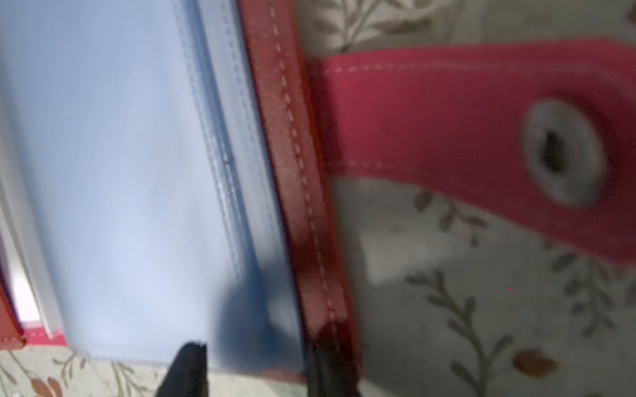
Give me the range from the camera to pixel (411, 217). 9.2 cm
Where along the depth axis is pixel (445, 83), counting from the camera? 8.0 cm
Is pixel (538, 60) more distant from the camera than 20 cm? No
I want to know how far pixel (411, 217) is from pixel (421, 240). 0.4 cm
What's the camera's distance to pixel (421, 240)? 9.3 cm
